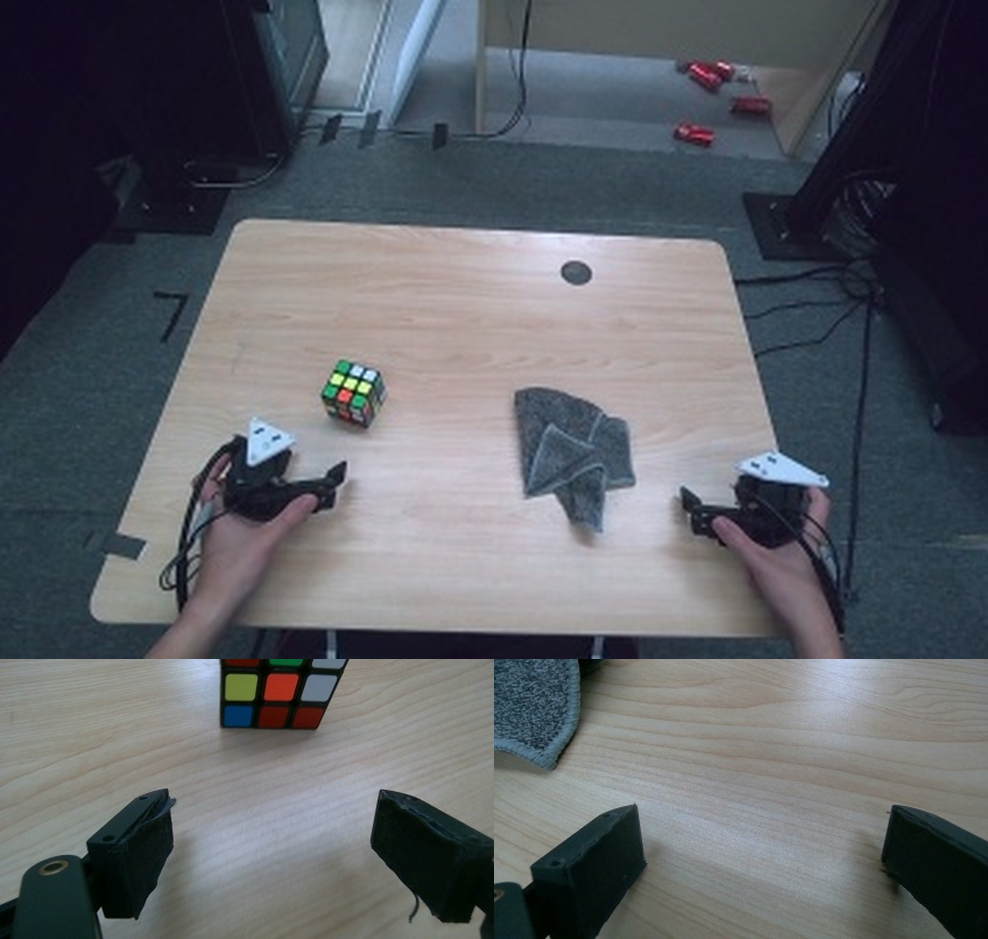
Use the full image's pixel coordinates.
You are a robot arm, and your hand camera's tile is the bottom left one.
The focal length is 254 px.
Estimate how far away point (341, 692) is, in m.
0.17
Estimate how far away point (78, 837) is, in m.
0.11
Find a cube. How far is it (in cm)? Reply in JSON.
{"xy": [280, 692], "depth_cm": 12.5}
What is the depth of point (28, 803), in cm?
11.6
